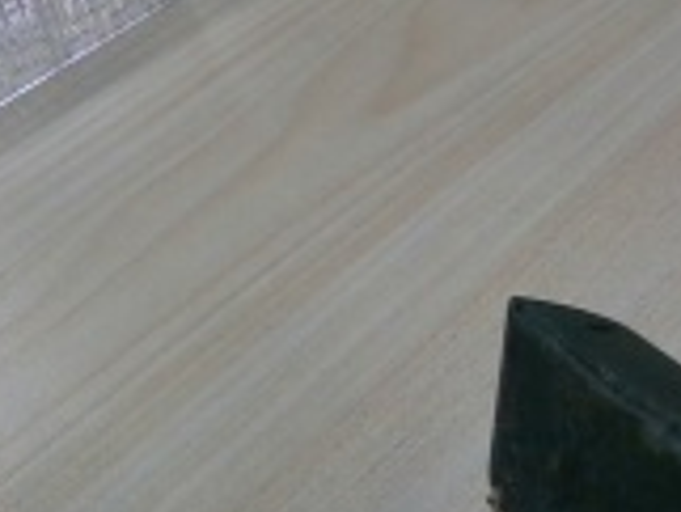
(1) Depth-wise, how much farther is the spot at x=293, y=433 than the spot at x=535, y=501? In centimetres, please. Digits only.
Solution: 5.5
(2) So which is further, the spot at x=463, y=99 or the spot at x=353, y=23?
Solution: spot at x=353, y=23
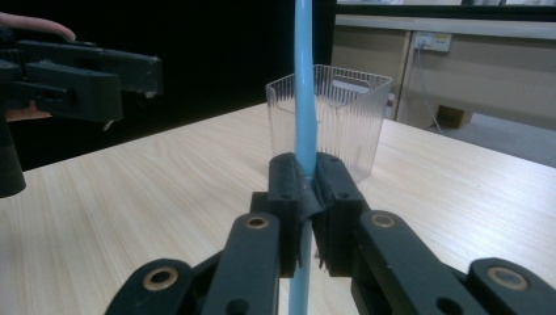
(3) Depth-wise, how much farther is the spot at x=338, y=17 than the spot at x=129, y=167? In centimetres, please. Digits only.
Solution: 128.4
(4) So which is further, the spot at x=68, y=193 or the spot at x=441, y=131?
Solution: spot at x=441, y=131
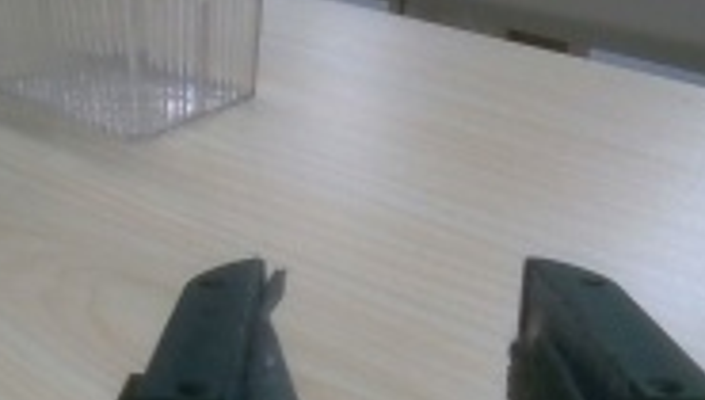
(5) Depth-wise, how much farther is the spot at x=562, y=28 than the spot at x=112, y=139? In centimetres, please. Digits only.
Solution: 128.5
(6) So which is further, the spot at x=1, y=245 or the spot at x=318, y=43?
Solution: spot at x=318, y=43
